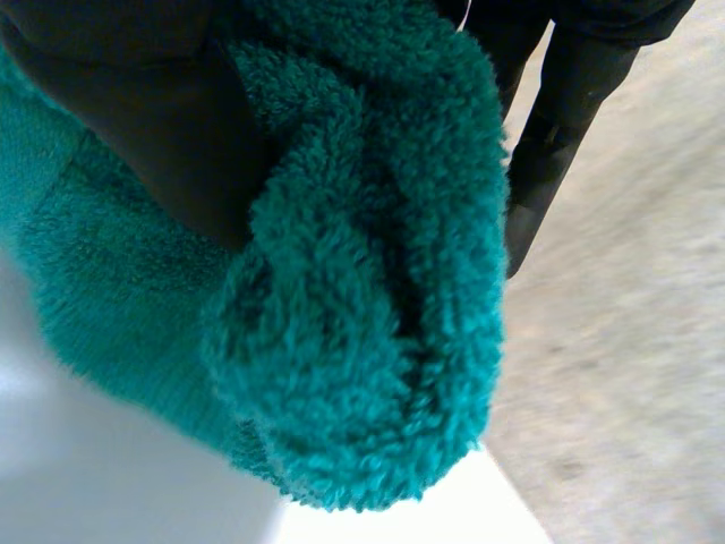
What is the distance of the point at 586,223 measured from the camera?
0.573 metres

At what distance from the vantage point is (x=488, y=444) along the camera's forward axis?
0.562 m

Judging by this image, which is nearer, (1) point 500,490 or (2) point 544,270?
(1) point 500,490

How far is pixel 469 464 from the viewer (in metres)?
0.443

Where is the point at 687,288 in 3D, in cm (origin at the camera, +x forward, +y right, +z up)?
(50.8, 37.8, -2.3)

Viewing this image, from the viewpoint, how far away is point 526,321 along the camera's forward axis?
57.9cm

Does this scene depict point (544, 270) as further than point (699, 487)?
Yes

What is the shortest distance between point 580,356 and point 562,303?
0.225 ft

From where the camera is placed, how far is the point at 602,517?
496mm

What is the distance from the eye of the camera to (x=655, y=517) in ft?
1.559

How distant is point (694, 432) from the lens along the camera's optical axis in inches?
18.74

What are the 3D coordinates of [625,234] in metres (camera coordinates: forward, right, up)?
(0.550, 0.332, 0.043)

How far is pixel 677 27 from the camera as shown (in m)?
0.577

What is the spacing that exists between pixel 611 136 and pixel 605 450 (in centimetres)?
39.4

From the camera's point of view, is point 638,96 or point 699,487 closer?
point 699,487

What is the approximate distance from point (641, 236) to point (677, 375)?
166mm

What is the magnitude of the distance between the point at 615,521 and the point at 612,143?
457mm
